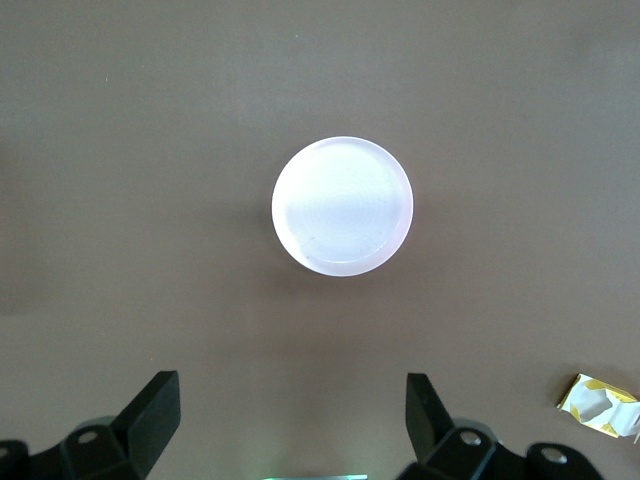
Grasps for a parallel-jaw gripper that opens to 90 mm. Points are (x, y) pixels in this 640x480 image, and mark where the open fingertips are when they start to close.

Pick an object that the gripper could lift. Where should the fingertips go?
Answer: [[272, 237], [294, 217]]

